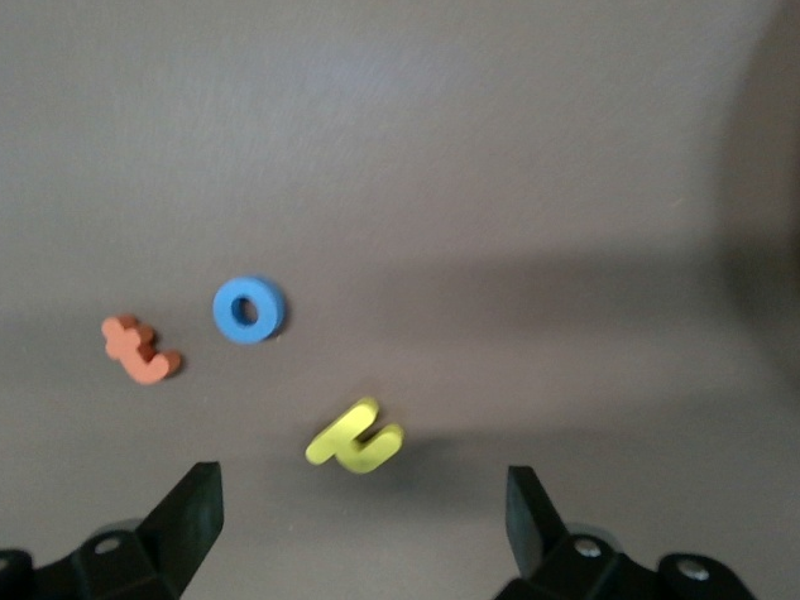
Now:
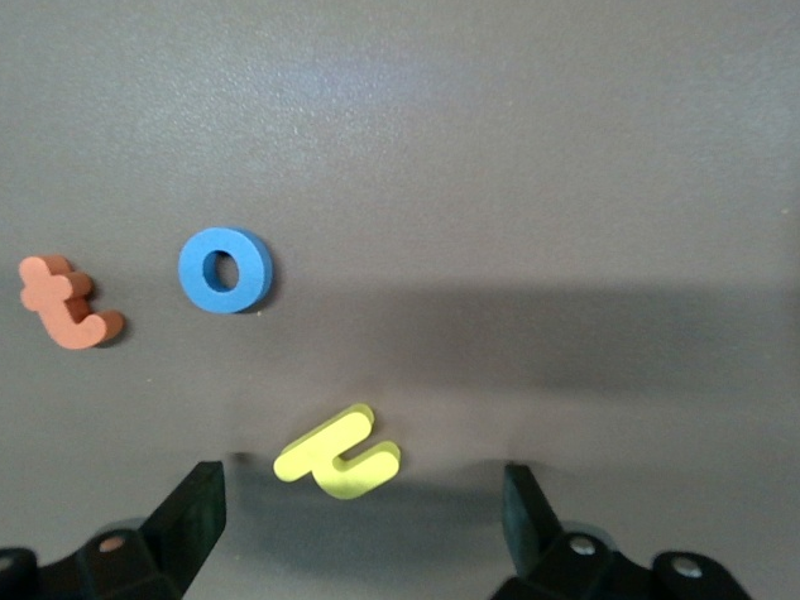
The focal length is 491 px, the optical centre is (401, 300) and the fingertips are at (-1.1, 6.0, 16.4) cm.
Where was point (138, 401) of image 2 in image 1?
[200, 416]
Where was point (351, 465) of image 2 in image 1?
[365, 446]
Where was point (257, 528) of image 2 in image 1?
[302, 503]
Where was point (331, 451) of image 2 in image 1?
[347, 437]
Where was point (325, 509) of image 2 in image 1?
[352, 481]
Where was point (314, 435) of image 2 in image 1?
[332, 426]
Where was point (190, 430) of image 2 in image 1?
[240, 434]
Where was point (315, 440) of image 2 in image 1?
[334, 430]
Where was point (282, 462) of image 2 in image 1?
[311, 450]
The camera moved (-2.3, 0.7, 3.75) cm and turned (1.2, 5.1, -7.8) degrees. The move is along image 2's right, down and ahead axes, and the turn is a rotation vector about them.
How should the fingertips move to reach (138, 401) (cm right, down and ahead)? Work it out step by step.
Match in image 1: (200, 416)
Lens distortion: small
With the camera's turn undone = (200, 416) rotated by (-1.2, -5.1, 7.8) degrees = (130, 399)
Disparity in x = 130 - 138 = -8 px, too small to triangulate
Depth by eye ≈ 15.4 cm
Right of the camera = (x - centre x) · depth / focal length = (138 - 401) · 15.4 / 491 = -8.2 cm
Down from the camera = (y - centre y) · depth / focal length = (401 - 300) · 15.4 / 491 = 3.2 cm
From the fingertips = (right, down, depth) - fingertips = (-8.2, 3.2, 15.4) - (-1.1, 6.0, 16.4) = (-7.1, -2.8, -1.0) cm
Between the fingers? no
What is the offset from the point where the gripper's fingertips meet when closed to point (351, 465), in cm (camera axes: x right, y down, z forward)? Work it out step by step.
Match in image 1: (365, 446)
Lens distortion: small
With the camera's turn undone = (365, 446) rotated by (-1.2, -5.1, 7.8) degrees = (300, 450)
Disparity in x = 300 - 351 = -51 px
Pixels from centre = 300 - 401 = -101 px
Depth = (focal length · move right - pixels from centre · move ahead) / disparity = (491 · (-2.3) - (-101) · 3.75) / (-51) = (-1129.3 - (-378.75)) / (-51) = -750.55 / (-51) = 14.7 cm
Right of the camera = (x - centre x) · depth / focal length = (351 - 401) · 14.7 / 491 = -1.5 cm
Down from the camera = (y - centre y) · depth / focal length = (465 - 300) · 14.7 / 491 = 4.9 cm
From the fingertips = (right, down, depth) - fingertips = (-1.5, 4.9, 14.7) - (-1.1, 6.0, 16.4) = (-0.4, -1.1, -1.7) cm
Between the fingers? maybe
